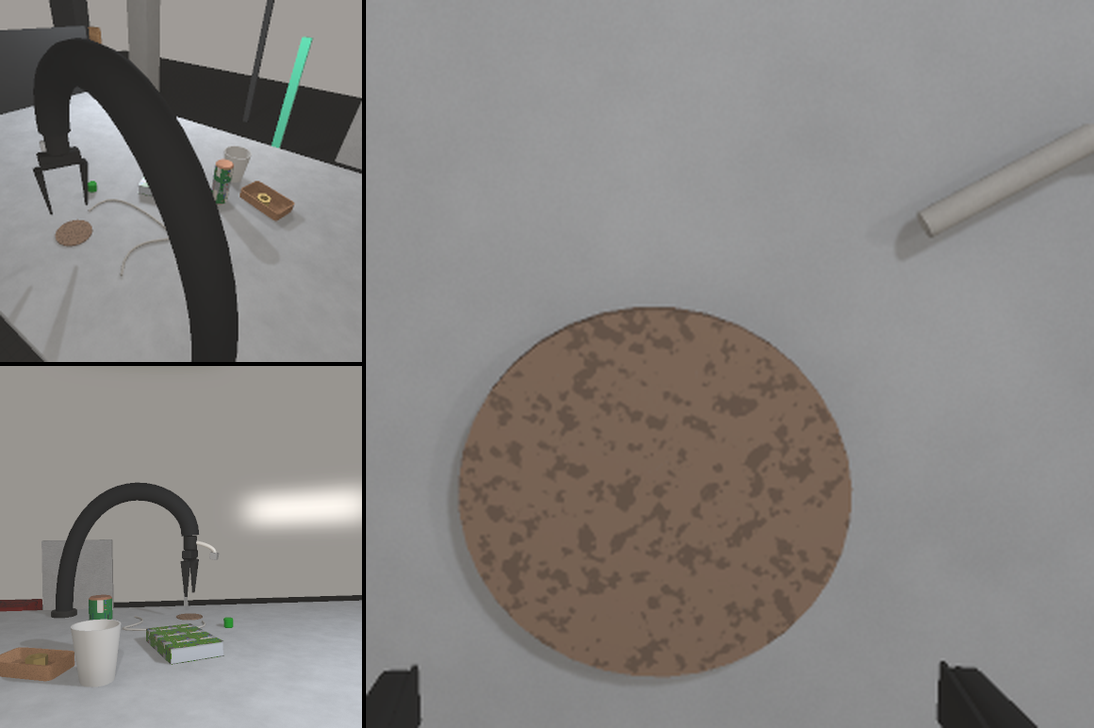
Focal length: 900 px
Query: What's the depth to point 429,558 (inches)? No need to be exact.
Result: 8 inches.
Query: Check whether the distance from the camera to point 577,724 exceeds 4 inches. (yes/no)
Result: Yes.
Query: Distance from the coaster near 654,491 to point 490,724 (inches)? No need to be exact.
Result: 3 inches.
Query: Find the distance between point 904,706 and point 688,318. Report lengths in inches. No need to be exact.
Result: 4 inches.
